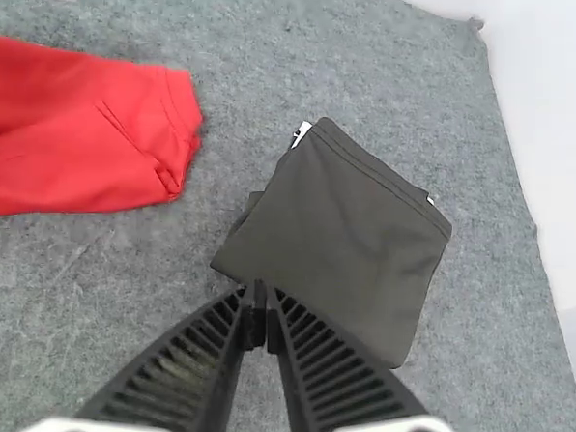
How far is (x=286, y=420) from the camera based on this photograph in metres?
0.313

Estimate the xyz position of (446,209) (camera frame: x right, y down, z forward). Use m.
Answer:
(0.171, -0.007, 0.465)

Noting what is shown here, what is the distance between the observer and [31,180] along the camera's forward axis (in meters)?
0.283

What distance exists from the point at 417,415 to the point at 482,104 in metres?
0.564

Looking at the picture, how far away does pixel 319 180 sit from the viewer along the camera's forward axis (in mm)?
347

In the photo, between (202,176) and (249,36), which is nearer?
(202,176)

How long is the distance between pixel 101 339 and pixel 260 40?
0.310 m

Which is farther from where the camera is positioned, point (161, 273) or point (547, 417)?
point (547, 417)

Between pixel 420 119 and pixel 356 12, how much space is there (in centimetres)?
15.0

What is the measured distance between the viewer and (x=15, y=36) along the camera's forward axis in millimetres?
329

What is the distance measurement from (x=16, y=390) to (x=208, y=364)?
0.221 m

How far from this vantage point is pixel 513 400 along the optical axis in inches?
16.16

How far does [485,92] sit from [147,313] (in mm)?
508

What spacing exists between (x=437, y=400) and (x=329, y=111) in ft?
0.943

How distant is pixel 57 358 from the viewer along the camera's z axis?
268mm

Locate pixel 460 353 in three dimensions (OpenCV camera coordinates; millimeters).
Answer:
(161, 128, 403)

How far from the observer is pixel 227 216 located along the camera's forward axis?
0.351 m

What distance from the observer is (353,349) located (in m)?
0.099

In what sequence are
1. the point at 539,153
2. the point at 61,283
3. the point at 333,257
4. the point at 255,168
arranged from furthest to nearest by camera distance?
1. the point at 539,153
2. the point at 255,168
3. the point at 333,257
4. the point at 61,283

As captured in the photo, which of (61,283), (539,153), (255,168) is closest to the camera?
(61,283)

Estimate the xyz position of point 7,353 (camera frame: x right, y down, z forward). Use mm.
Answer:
(-165, 81, 258)

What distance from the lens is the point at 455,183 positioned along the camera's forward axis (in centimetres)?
48.6
